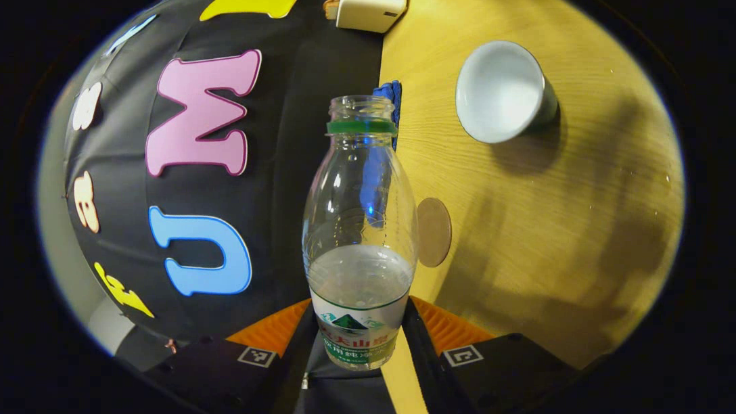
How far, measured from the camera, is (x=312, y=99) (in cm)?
46.0

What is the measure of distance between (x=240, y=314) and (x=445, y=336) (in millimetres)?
770

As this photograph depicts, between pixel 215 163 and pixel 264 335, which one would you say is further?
pixel 215 163

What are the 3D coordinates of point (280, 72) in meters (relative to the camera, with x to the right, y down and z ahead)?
(-0.211, -0.370, 0.402)

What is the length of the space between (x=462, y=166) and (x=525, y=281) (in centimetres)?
13.7

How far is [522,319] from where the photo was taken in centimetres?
10.8

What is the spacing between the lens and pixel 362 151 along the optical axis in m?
0.089

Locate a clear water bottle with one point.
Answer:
(360,224)

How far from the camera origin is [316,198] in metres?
0.095

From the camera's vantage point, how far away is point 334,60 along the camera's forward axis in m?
0.439

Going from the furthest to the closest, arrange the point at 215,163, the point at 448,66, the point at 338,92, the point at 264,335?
the point at 338,92, the point at 215,163, the point at 448,66, the point at 264,335

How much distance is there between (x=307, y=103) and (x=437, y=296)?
1.690ft

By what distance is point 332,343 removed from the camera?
119mm

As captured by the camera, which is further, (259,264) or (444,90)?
(259,264)

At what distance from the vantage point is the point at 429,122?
0.262m

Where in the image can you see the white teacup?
[501, 90]

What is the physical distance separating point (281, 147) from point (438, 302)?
0.471 meters

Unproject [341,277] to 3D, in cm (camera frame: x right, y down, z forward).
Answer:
(-1.2, 3.6, 9.4)

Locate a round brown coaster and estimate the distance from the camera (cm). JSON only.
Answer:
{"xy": [434, 232], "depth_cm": 25.0}

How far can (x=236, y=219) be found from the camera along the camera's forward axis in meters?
0.480
